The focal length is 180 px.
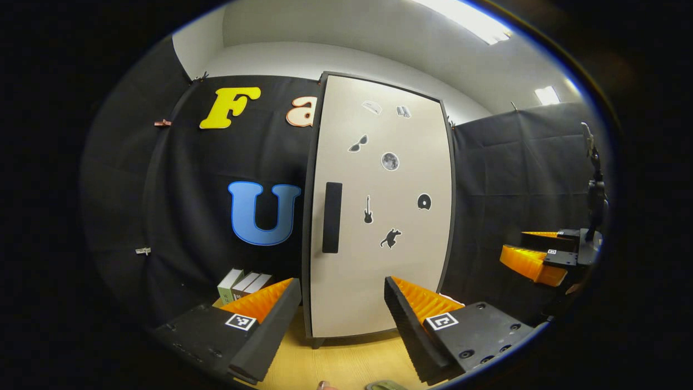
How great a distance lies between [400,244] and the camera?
1.335 feet

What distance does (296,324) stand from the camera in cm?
52.4

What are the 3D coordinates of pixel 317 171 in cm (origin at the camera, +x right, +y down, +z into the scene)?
(-6.1, -5.7, 36.8)

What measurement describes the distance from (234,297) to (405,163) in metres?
0.621

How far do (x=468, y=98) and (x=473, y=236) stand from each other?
5.158 ft

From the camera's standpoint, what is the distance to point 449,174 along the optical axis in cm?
44.0

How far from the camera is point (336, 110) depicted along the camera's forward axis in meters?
0.394

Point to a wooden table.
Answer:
(332,364)

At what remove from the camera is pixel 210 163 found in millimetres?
623

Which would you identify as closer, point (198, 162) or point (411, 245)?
point (411, 245)

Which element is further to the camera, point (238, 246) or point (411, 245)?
point (238, 246)

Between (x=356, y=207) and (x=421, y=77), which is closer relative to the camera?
(x=356, y=207)

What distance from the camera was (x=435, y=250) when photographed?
42.1cm

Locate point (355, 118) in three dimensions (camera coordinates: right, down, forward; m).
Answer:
(0.024, -0.217, 0.405)

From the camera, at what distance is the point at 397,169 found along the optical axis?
0.418 m

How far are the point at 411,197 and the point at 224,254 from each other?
2.635 ft

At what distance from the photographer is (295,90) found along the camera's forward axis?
79.5 centimetres

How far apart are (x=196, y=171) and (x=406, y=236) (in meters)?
0.882
